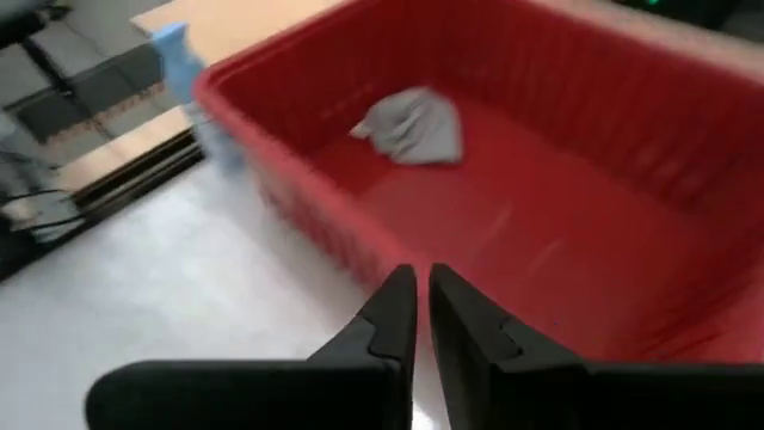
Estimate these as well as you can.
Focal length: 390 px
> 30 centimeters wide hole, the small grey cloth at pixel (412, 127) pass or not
Yes
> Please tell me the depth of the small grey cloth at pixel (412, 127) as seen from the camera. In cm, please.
~63.7 centimeters
